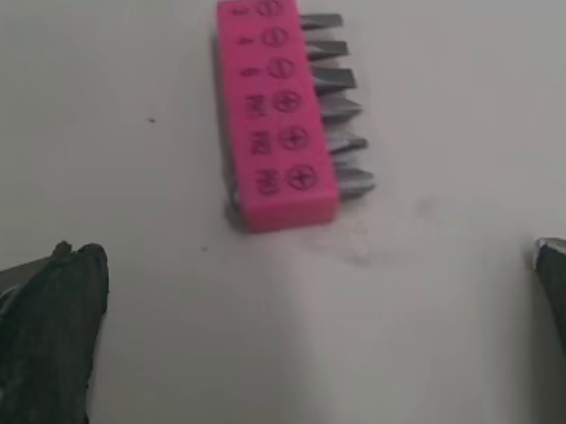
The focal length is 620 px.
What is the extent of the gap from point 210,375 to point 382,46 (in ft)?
0.223

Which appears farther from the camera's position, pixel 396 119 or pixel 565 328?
pixel 396 119

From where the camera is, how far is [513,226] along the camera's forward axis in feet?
0.346

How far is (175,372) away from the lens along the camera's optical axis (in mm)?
95

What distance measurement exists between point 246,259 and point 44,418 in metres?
0.041

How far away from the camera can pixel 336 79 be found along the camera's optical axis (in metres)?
0.112

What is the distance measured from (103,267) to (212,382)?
24 millimetres

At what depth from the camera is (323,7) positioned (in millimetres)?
122

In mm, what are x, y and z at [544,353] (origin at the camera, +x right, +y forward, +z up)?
(41, 96, -22)

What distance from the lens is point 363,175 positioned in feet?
0.348

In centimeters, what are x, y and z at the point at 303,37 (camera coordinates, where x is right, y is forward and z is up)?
(0.4, 11.8, 3.3)

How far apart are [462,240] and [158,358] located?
53 mm

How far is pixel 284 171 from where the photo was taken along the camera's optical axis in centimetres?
9.9

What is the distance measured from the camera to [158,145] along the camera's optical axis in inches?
4.38

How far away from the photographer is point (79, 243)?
0.104 metres

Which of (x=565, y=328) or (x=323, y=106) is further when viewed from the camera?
(x=323, y=106)

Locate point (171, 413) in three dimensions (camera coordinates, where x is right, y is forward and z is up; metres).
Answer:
(-0.017, 0.092, -0.030)

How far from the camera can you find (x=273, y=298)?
0.328 feet

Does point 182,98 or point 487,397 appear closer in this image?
point 487,397

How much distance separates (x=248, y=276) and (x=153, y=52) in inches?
1.93
